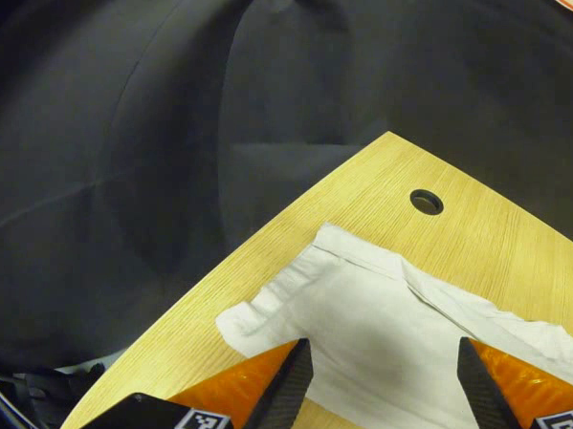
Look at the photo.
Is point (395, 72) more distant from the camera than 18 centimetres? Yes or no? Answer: Yes
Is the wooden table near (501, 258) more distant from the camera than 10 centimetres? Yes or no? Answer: Yes
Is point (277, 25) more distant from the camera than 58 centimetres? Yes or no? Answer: No
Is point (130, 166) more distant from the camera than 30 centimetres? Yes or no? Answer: Yes
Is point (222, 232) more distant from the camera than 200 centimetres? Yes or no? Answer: No
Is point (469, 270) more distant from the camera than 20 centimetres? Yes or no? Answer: Yes
